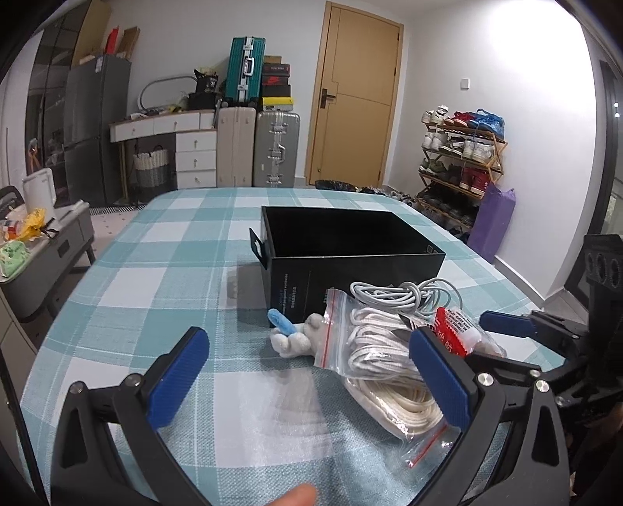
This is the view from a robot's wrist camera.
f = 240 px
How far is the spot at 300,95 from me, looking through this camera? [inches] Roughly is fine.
77 in.
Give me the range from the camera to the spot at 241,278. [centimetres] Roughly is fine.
27 cm.
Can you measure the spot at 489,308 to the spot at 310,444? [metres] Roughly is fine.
0.30 m.
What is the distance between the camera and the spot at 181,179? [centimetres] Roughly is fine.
170 cm.
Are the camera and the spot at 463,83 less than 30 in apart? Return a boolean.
False
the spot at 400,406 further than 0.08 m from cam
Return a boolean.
True
